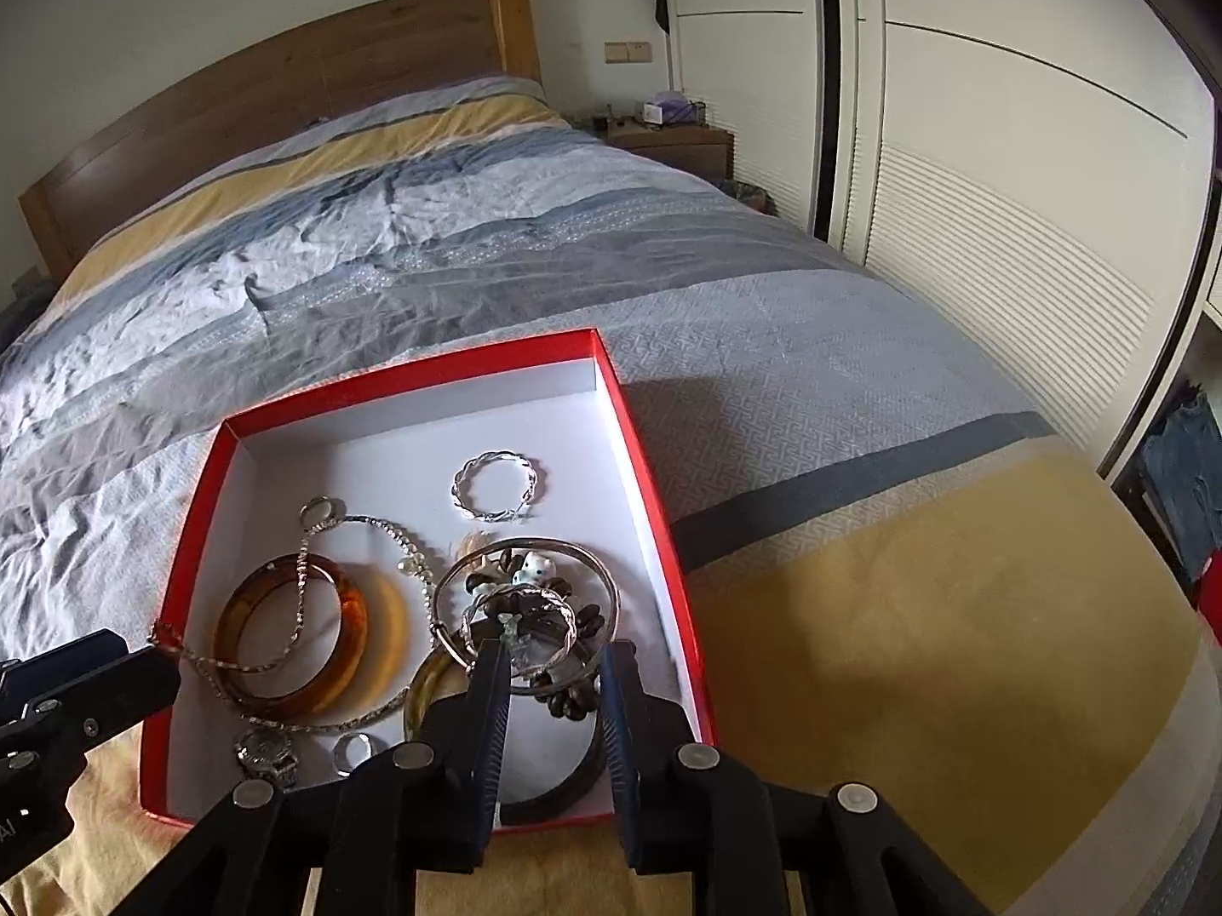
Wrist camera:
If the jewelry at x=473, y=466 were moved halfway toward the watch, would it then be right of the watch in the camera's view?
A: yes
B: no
A: yes

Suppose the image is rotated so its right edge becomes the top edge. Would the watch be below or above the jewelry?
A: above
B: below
B: below

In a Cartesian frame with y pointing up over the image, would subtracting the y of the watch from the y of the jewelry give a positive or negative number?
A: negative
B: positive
B: positive

